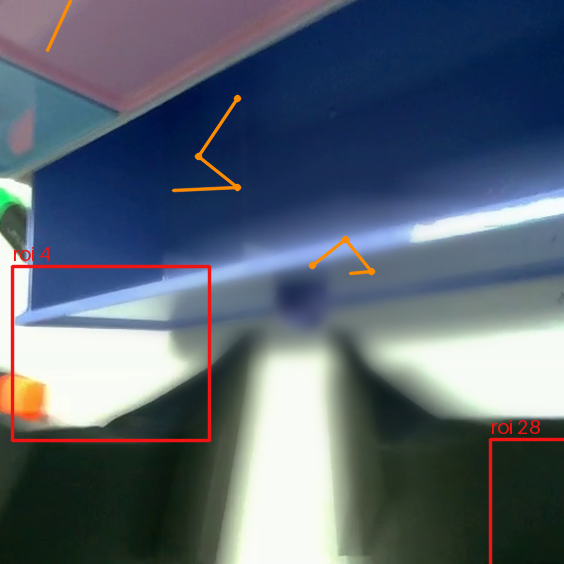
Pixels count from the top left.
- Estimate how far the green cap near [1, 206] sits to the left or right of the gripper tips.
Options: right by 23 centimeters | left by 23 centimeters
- left by 23 centimeters
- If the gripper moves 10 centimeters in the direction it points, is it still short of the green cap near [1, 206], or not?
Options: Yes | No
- Yes
